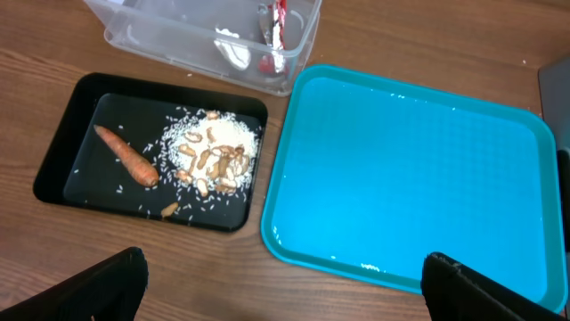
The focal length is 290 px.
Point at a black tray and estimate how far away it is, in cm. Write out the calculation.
Position in the image: (116, 102)
Edges: (140, 217), (161, 84)
Size in pixels = √((161 − 140)² + (217 − 84)²) = 135 px
Real size ≈ 18.7 cm
Distance from the camera = focal length × real size ÷ size in pixels = 290 × 18.7 ÷ 135 = 40.2 cm
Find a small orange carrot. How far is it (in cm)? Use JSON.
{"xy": [137, 165], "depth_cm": 38.2}
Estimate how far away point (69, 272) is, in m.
0.360
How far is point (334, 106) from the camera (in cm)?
45.4
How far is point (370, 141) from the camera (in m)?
0.439
